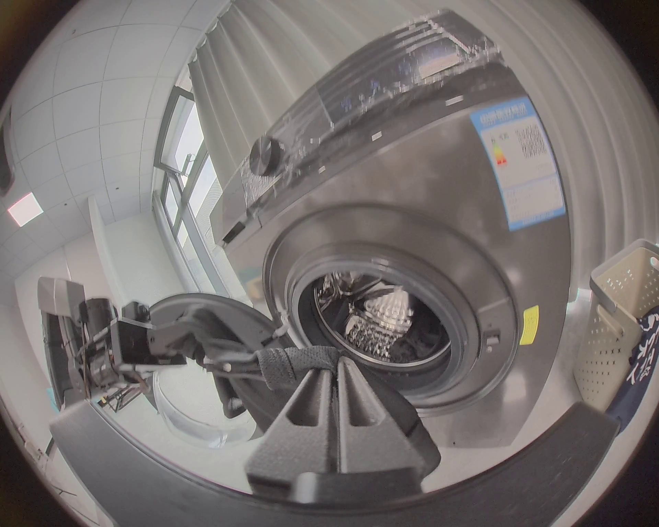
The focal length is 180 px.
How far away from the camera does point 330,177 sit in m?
0.187

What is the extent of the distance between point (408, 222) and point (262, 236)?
233 millimetres

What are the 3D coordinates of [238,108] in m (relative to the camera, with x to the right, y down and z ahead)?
(-0.532, -0.902, 0.758)

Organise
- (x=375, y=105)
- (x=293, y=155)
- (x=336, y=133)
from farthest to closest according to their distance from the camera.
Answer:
(x=293, y=155), (x=336, y=133), (x=375, y=105)

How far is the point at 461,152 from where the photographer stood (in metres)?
0.113

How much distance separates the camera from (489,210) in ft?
0.389

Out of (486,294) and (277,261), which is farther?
(277,261)

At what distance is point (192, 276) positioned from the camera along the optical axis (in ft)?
8.901

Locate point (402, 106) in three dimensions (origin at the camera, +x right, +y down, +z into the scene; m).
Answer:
(0.064, -0.138, 0.118)

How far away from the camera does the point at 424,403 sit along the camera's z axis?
0.903 feet

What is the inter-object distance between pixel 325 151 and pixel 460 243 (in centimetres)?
16.7

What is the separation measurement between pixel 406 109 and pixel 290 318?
39.1 centimetres

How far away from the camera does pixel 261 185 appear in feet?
0.780

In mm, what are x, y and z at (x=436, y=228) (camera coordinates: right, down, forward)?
(103, -33, 155)

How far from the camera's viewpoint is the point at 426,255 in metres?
0.176

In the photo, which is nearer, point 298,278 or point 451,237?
point 451,237

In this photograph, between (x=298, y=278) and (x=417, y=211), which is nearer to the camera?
(x=417, y=211)

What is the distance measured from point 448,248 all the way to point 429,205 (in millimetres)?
47

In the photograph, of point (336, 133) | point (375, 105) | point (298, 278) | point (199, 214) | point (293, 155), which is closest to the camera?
point (375, 105)

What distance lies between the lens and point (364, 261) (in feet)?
0.717

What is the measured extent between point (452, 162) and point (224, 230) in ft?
1.301

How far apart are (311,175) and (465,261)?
7.58 inches

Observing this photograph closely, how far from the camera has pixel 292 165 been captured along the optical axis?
0.198 metres
